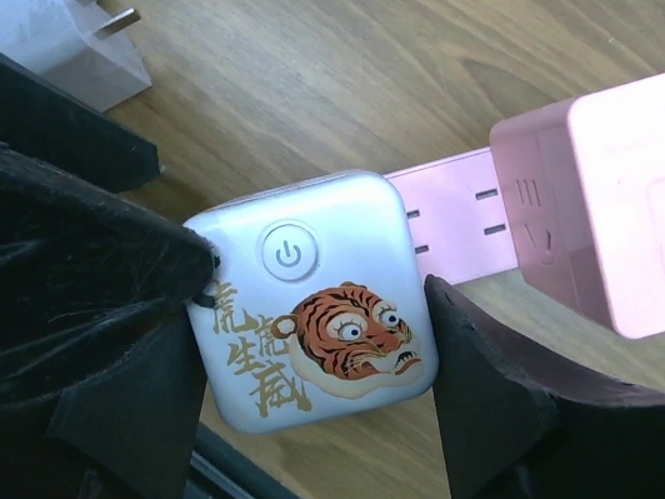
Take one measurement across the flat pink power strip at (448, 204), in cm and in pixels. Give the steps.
Actual size ≈ 4.4 cm
Edges: (437, 160), (469, 279)
Size in pixels = √((469 − 437)² + (279 − 160)²) = 123 px
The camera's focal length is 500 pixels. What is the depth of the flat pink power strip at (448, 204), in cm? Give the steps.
Distance = focal length × actual size ÷ size in pixels = 500 × 4.4 ÷ 123 = 17.9 cm
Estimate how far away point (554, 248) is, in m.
0.139
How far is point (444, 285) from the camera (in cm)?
13.8
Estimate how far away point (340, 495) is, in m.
0.207
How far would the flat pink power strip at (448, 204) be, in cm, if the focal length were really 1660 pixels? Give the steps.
Distance = focal length × actual size ÷ size in pixels = 1660 × 4.4 ÷ 123 = 59.4 cm
